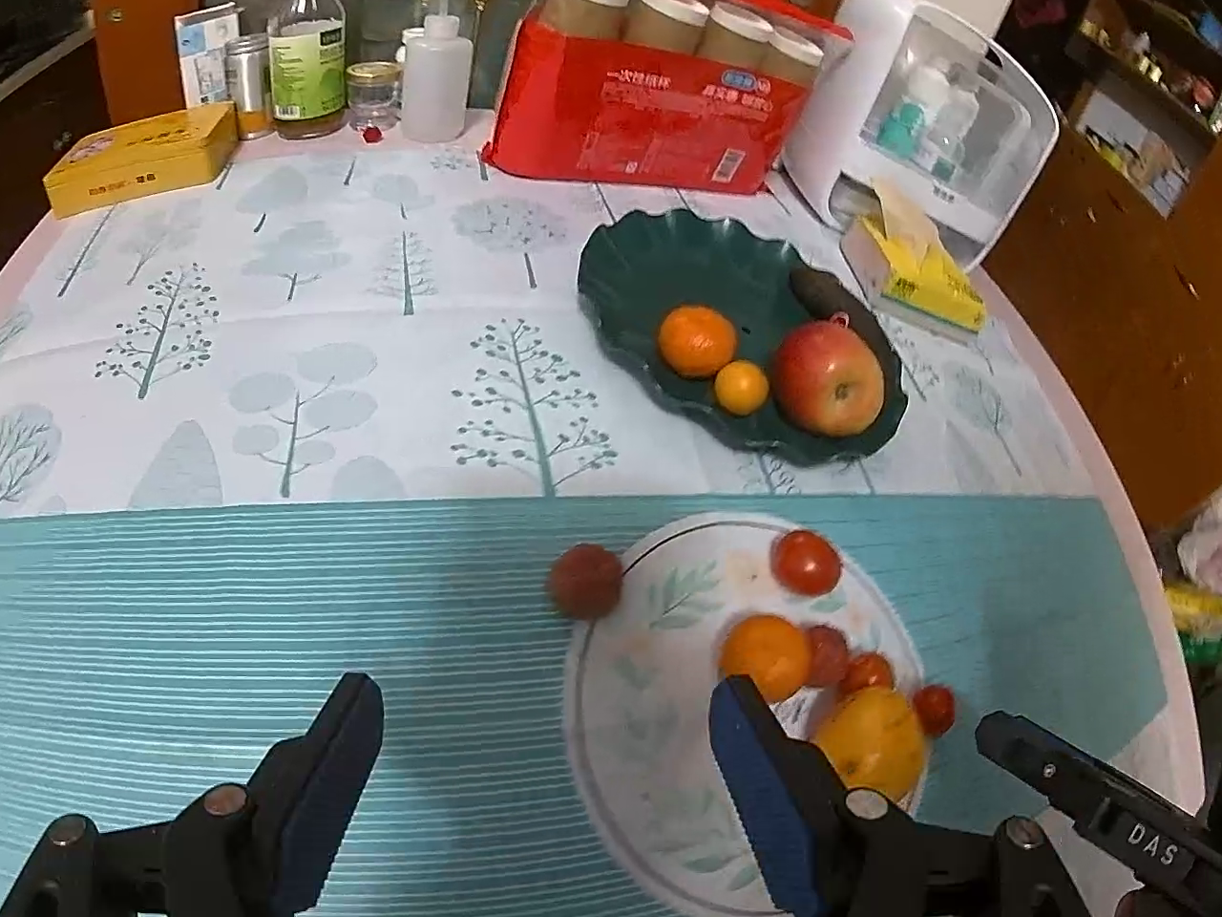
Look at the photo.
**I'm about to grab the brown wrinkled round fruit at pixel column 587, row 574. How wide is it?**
About 3.1 cm across.

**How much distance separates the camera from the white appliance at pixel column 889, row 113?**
The depth is 45.3 cm.

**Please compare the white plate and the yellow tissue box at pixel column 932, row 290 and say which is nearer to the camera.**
The white plate is closer.

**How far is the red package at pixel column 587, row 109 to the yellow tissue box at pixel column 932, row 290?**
It's about 34.1 cm.

